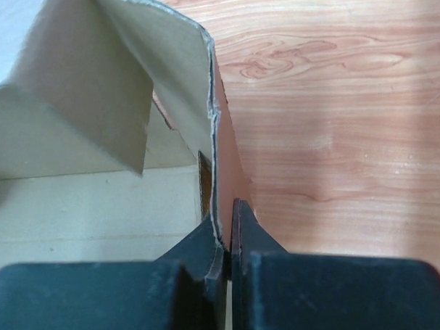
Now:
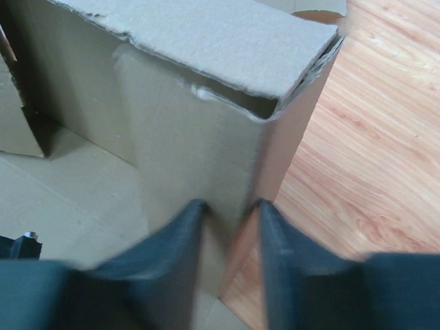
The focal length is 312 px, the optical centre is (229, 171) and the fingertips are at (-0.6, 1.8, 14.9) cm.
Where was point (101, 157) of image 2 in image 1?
[32, 185]
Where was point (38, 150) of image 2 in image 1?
out of view
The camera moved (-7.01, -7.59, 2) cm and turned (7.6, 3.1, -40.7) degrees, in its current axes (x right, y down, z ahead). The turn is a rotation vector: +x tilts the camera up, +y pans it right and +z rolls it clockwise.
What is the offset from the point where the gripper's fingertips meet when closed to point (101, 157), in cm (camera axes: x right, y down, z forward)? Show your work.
Match in image 1: (32, 185)
Lens distortion: small
Corrected for the turn = (32, 185) rotated by (-7.6, -3.1, 40.7) degrees = (38, 83)
Parallax in y = 83 − 157 = -74 px
Pixels from centre = 83 − 171 = -88 px
Depth = (focal length × move down − pixels from centre × move ahead) / parallax = (312 × (-7.59) − (-88) × 2) / (-74) = (-2368.08 − (-176)) / (-74) = -2192.08 / (-74) = 29.6 cm
Right of the camera = (x − centre x) × depth / focal length = (101 − 229) × 29.6 / 312 = -12.1 cm
Down from the camera = (y − centre y) × depth / focal length = (157 − 171) × 29.6 / 312 = -1.3 cm
Offset = (right, down, depth) − fingertips = (-12.1, -1.3, 29.6) − (-0.6, 1.8, 14.9) = (-11.5, -3.1, 14.7) cm
Between the fingers? no
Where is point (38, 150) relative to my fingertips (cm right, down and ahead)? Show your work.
Match in image 1: out of view, so can't triangulate
Estimated depth ≈ 28.7 cm
Right of the camera ≈ -17.8 cm
Down from the camera ≈ -2.0 cm
Offset = (right, down, depth) − fingertips = (-17.8, -2.0, 28.7) − (-0.6, 1.8, 14.9) = (-17.2, -3.8, 13.8) cm
Between the fingers? no
